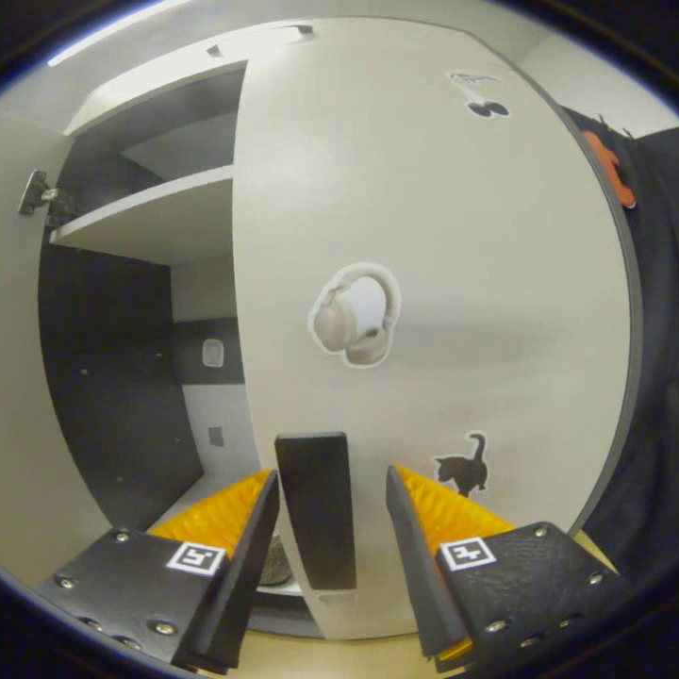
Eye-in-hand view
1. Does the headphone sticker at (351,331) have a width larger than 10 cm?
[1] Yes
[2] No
[2] No
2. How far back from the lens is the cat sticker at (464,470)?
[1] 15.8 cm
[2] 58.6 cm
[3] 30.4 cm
[1] 15.8 cm
